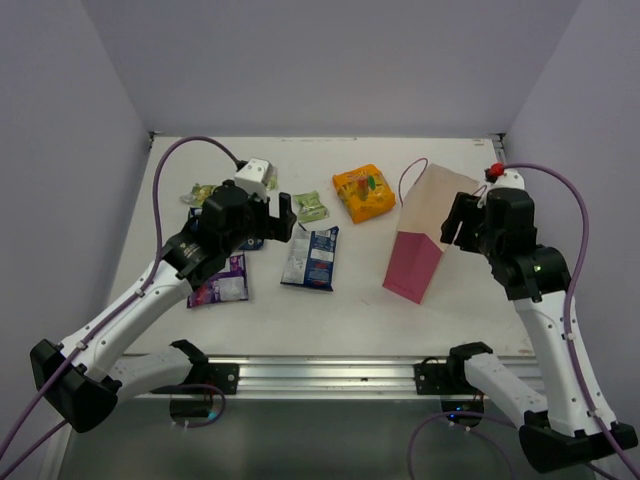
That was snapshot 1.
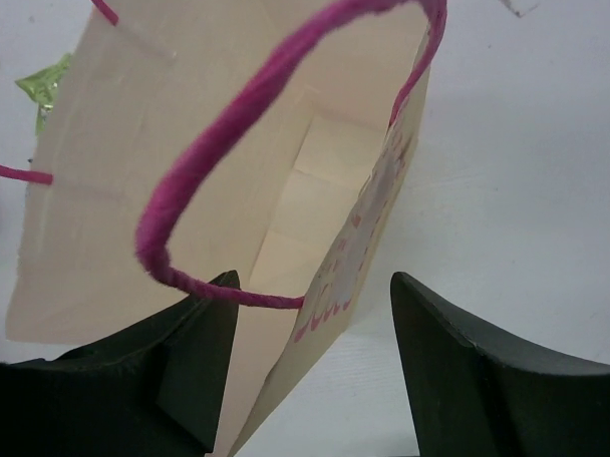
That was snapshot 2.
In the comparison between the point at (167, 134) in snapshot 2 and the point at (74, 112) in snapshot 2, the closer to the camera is the point at (74, 112) in snapshot 2.
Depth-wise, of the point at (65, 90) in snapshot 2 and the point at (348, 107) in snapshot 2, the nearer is the point at (65, 90) in snapshot 2.
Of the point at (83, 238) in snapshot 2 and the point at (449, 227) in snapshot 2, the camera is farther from the point at (449, 227) in snapshot 2.
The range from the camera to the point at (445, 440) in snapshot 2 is 8cm.
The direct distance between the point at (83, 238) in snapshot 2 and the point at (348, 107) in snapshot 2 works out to 27cm.
